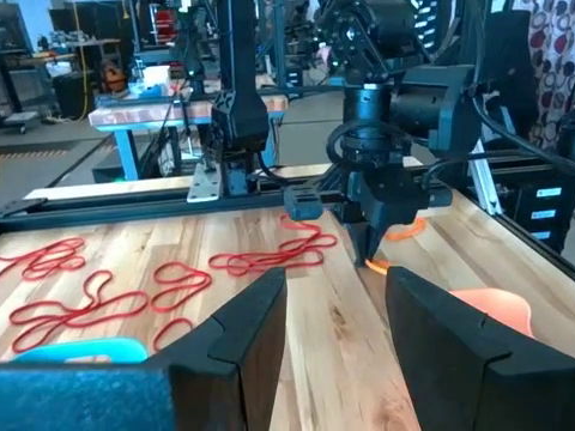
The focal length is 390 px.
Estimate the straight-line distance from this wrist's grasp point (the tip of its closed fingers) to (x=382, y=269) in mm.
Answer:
347

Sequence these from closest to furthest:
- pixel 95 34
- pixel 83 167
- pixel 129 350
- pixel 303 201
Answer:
pixel 129 350 < pixel 303 201 < pixel 83 167 < pixel 95 34

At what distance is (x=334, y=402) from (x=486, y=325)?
0.26 meters

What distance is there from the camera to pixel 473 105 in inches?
12.39

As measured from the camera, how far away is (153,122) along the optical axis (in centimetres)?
156.2

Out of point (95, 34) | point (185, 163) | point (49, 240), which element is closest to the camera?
point (49, 240)

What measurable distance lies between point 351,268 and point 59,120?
5.91m

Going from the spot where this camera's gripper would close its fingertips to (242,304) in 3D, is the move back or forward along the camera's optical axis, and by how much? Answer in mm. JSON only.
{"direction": "back", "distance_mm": 29}

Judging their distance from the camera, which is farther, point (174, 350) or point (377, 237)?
point (377, 237)

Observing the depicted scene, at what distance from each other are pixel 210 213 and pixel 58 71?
210.31 inches

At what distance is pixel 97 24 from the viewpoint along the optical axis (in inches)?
188.33

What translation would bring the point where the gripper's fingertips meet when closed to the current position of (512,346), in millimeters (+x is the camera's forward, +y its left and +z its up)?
(-48, -21, -1)

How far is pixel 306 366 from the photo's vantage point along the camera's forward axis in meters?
0.33

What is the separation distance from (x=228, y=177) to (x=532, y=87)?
2.29 metres

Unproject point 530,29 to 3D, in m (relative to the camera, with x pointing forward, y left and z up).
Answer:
(2.225, -1.440, 1.106)

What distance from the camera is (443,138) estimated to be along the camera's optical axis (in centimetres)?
31.3

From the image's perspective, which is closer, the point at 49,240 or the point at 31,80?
the point at 49,240

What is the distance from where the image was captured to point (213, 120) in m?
0.58

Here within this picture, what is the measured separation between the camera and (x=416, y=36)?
357 millimetres

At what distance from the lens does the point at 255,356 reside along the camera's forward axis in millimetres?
66

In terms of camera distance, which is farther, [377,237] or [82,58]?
[82,58]

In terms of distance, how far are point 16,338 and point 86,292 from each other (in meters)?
0.08

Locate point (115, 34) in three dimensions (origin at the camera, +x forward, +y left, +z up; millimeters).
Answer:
(4891, 2124, 2246)

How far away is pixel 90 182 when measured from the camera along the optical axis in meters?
3.23

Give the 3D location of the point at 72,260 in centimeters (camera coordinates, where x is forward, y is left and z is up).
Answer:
(51.4, 27.9, -5.9)

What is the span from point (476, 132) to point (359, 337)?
21.0 cm

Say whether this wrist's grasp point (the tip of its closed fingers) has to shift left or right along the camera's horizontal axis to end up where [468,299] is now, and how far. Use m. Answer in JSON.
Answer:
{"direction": "right", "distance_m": 0.133}
